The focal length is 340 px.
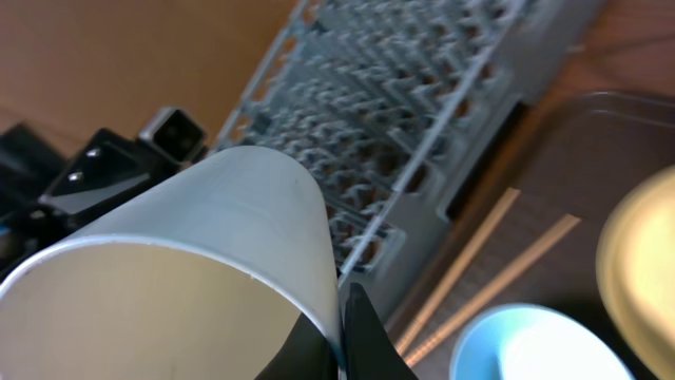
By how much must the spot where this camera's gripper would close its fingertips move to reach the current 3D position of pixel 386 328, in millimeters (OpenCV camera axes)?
(58, 122, 286)

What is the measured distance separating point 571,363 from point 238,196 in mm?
300

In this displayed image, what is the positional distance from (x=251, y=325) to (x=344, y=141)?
0.443 metres

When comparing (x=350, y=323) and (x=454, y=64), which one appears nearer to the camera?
(x=350, y=323)

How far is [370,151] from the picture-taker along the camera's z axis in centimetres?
49.3

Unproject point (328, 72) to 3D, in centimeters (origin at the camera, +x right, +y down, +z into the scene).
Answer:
(-1.1, -21.8, 64.5)

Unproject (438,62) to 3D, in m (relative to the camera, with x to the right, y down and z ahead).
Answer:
(0.144, -0.174, 0.474)

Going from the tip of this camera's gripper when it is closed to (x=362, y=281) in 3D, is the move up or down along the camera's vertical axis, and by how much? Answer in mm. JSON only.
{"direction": "down", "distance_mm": 58}

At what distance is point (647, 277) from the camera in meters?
0.251

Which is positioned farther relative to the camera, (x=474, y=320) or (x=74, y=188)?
(x=474, y=320)

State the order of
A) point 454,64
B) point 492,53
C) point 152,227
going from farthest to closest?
point 454,64
point 492,53
point 152,227

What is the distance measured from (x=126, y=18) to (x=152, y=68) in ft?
0.346

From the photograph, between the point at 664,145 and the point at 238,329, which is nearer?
the point at 238,329

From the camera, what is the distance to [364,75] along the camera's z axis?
55.0 centimetres

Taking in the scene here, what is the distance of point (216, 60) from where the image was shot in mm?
833

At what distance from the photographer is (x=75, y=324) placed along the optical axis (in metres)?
0.096

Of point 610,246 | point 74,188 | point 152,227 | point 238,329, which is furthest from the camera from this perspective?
point 610,246

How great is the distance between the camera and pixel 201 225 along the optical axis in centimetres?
7.4

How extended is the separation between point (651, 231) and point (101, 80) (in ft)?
3.012

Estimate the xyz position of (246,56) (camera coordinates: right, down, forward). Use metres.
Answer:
(-0.224, -0.334, 0.866)

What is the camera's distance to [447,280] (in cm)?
35.6

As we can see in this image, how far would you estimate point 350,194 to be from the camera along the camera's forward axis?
0.485 metres

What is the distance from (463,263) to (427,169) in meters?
0.105

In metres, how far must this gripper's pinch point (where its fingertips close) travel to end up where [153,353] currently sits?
0.064

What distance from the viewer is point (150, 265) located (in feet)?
0.385

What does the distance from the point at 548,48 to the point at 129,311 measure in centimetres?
41.4

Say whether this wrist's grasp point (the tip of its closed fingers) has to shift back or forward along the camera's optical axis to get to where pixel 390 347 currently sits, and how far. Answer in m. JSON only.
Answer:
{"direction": "back", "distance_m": 0.030}
